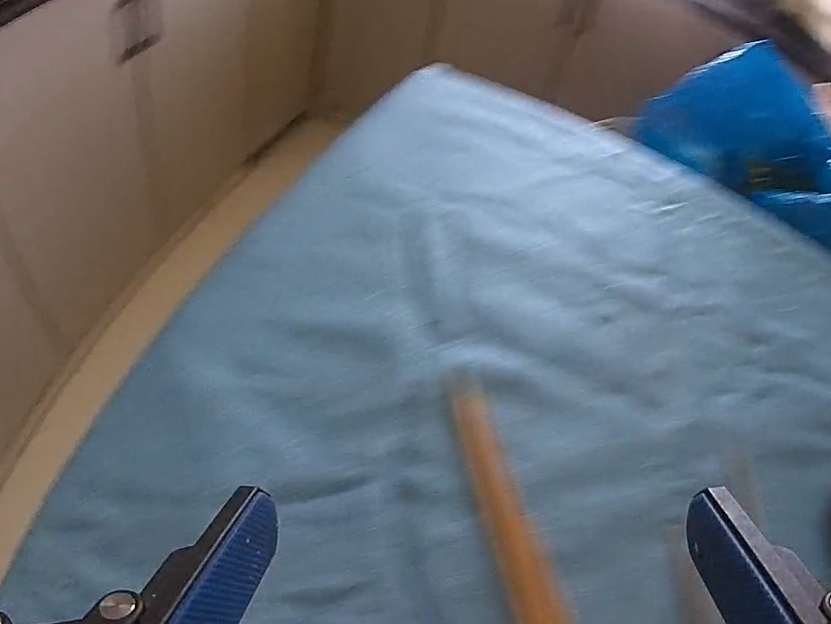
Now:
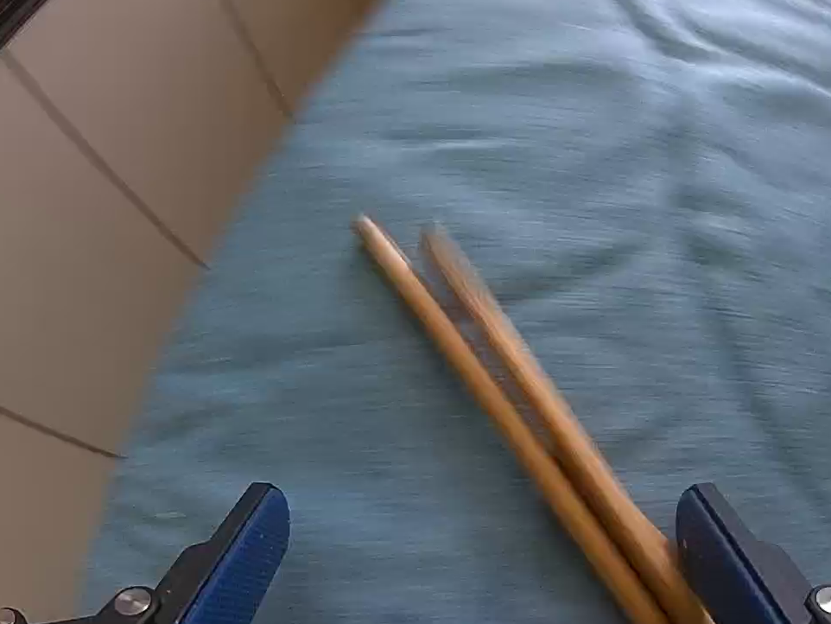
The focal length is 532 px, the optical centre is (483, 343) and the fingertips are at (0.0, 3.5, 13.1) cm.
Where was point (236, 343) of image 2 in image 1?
[114, 484]
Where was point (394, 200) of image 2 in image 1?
[221, 415]
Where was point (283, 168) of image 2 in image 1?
[154, 364]
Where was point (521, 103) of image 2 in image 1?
[317, 357]
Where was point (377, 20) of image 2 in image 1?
[247, 241]
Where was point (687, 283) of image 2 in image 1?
[390, 509]
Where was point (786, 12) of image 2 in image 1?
[544, 293]
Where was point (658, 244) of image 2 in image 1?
[380, 480]
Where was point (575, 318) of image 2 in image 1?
[317, 518]
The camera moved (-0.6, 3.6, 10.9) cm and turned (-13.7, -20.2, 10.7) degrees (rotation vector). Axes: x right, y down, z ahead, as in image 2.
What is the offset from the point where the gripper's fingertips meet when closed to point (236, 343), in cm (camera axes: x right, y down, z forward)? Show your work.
In image 1: (114, 484)
Lens distortion: too large to triangulate
Depth by eye: about 15.8 cm
Right of the camera: about -7.9 cm
Down from the camera: about 0.0 cm
Offset = (right, down, depth) - fingertips = (-7.9, 0.0, 15.8) - (0.0, 3.5, 13.1) = (-7.9, -3.5, 2.7) cm
Is that point where the fingertips would close? no
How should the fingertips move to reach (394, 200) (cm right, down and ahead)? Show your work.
In image 1: (221, 415)
Lens distortion: too large to triangulate
Depth by eye: about 17.3 cm
Right of the camera: about -3.0 cm
Down from the camera: about -4.8 cm
Offset = (right, down, depth) - fingertips = (-3.0, -4.8, 17.3) - (0.0, 3.5, 13.1) = (-3.0, -8.3, 4.2) cm
Is that point where the fingertips would close? no
